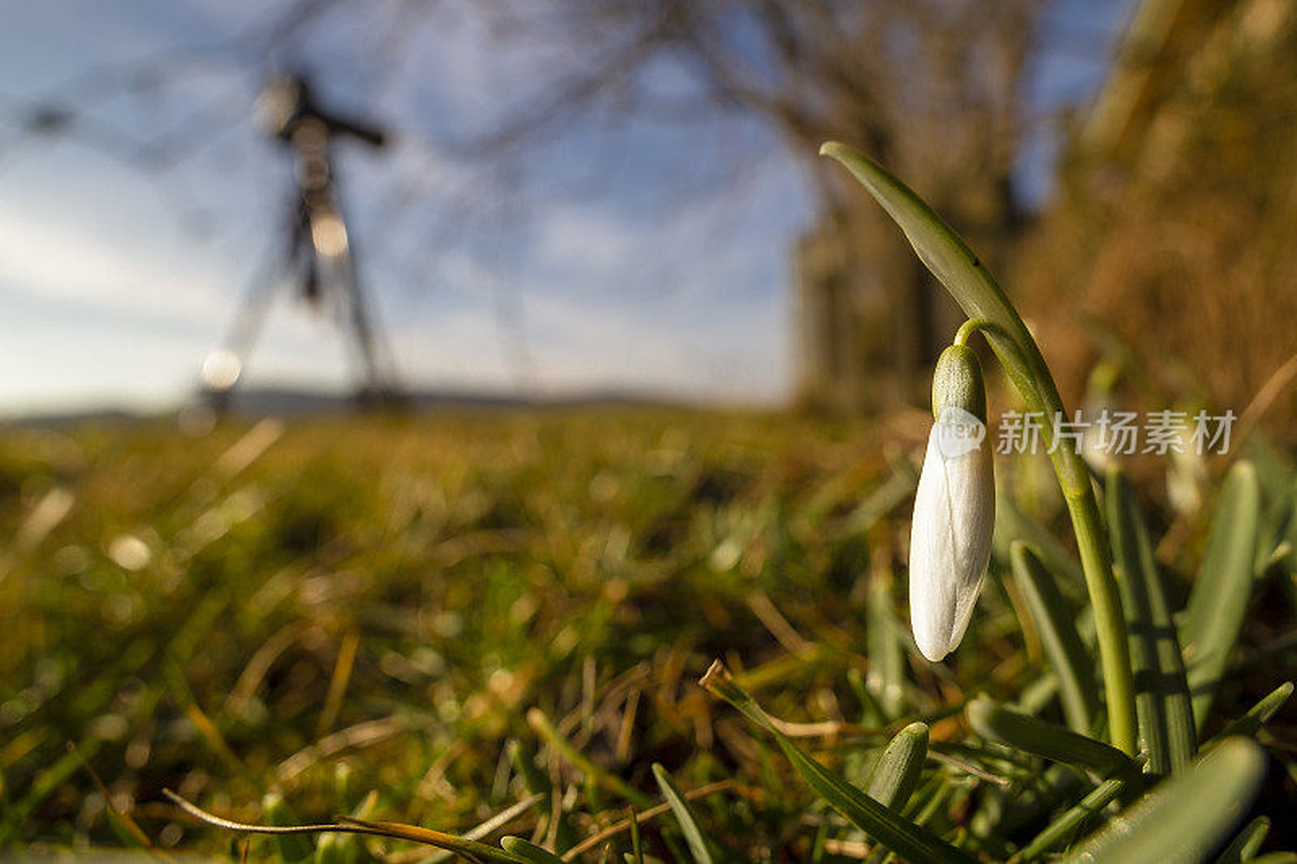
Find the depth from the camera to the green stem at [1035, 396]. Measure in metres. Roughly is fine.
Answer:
0.08 m.
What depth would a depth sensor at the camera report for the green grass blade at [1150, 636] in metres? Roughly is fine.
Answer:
I'd estimate 0.10 m.
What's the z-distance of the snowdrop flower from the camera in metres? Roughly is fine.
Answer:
I'd say 0.07 m.
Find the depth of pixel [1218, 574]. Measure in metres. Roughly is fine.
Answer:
Somewhere near 0.11 m.
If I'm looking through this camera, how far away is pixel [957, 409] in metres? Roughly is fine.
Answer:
Maybe 0.07 m.
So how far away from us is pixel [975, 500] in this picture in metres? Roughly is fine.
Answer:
That's 0.07 m.
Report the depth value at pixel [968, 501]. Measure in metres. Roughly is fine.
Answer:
0.07 m.
